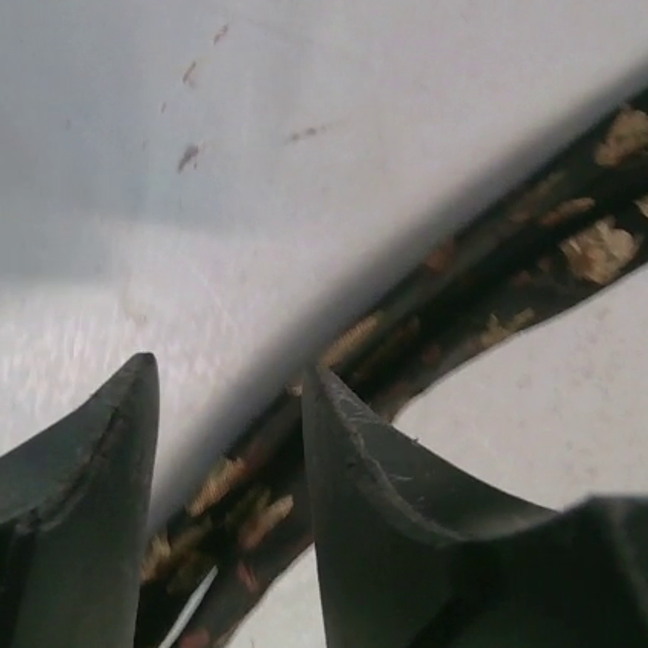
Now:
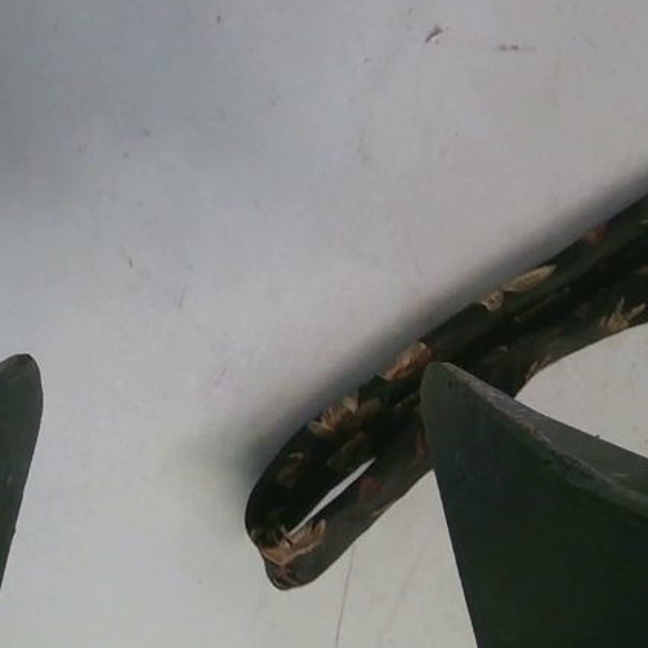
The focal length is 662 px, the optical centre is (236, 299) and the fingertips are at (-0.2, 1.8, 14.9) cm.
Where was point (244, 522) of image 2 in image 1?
out of view
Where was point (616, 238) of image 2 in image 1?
[473, 252]
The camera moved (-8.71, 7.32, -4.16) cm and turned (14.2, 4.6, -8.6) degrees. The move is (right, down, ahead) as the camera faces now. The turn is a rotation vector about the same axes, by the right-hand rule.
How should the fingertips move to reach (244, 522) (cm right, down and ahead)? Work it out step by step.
In image 1: out of view, so can't triangulate
Depth ≈ 21.4 cm
Right of the camera = (x - centre x) · depth / focal length = (244 - 236) · 21.4 / 662 = 0.3 cm
Down from the camera = (y - centre y) · depth / focal length = (522 - 299) · 21.4 / 662 = 7.2 cm
Offset = (right, down, depth) - fingertips = (0.3, 7.2, 21.4) - (-0.2, 1.8, 14.9) = (0.5, 5.4, 6.5) cm
Is that point where the fingertips would close? no
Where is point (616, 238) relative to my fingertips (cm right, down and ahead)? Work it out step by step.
In image 1: (473, 252)
Lens distortion: small
With the camera's turn undone = (473, 252) rotated by (-14.2, -4.6, 8.6) degrees = (410, 448)
Disparity in y = 448 - 238 = 210 px
Pixels from centre = 448 - 299 = 149 px
Depth = (focal length · move down - pixels from centre · move ahead) / disparity = (662 · 7.32 - 149 · (-4.16)) / 210 = (4845.84 - (-619.84)) / 210 = 5465.68 / 210 = 26.0 cm
Right of the camera ≈ 15.1 cm
Down from the camera ≈ -2.4 cm
Offset = (right, down, depth) - fingertips = (15.1, -2.4, 26.0) - (-0.2, 1.8, 14.9) = (15.3, -4.2, 11.1) cm
Is that point where the fingertips would close? no
